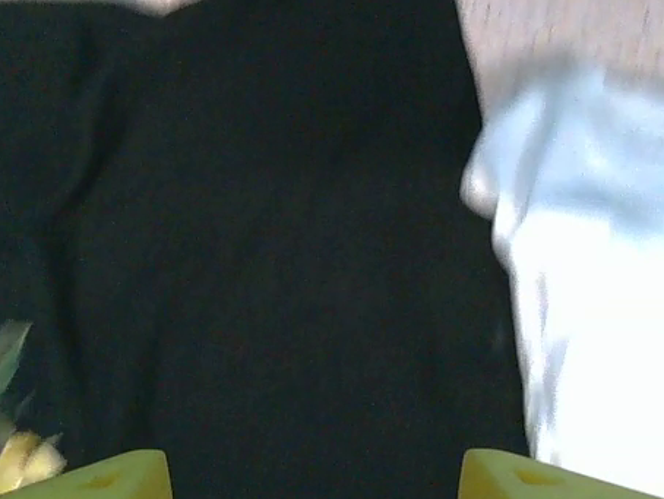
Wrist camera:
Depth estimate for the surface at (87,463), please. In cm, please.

24.8 cm

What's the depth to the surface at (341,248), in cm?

27.0 cm

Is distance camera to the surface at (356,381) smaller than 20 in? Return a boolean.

true

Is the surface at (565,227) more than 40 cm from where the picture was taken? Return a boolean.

false

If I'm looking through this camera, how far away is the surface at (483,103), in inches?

11.3 in

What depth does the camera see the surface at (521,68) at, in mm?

292 mm

